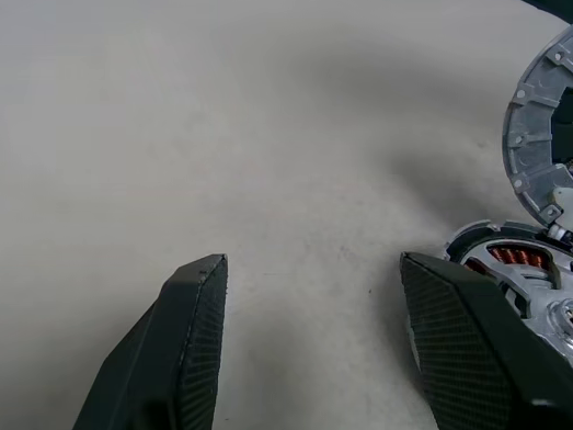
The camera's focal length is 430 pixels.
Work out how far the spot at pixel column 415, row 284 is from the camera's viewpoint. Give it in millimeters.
98 mm or so.

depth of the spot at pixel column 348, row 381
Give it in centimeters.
The depth is 13.9 cm.

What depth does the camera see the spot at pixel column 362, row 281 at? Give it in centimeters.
Close to 17.5 cm.

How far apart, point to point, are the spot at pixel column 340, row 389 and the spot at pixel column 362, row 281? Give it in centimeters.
My estimate is 5.0 cm.

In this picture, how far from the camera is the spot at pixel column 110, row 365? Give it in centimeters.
Somewhere near 6.4 cm.

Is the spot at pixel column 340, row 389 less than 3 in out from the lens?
no

